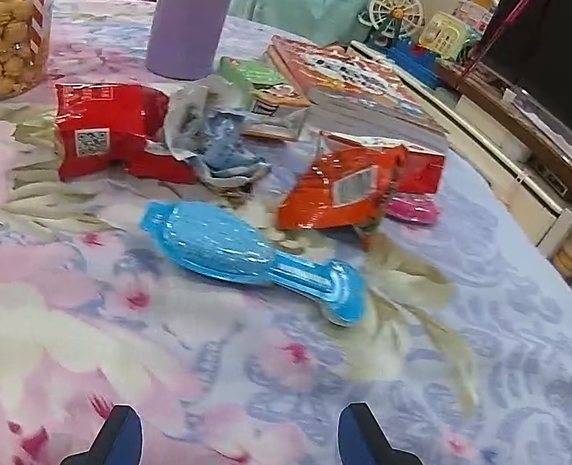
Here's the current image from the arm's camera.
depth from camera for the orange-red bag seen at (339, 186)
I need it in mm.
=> 211 mm
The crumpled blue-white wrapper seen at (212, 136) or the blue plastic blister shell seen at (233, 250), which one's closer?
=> the blue plastic blister shell
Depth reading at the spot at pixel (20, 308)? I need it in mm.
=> 136 mm
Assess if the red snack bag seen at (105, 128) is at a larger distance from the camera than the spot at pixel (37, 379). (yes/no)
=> yes
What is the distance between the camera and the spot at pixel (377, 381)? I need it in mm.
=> 169 mm
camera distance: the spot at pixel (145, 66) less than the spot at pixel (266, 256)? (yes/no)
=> no
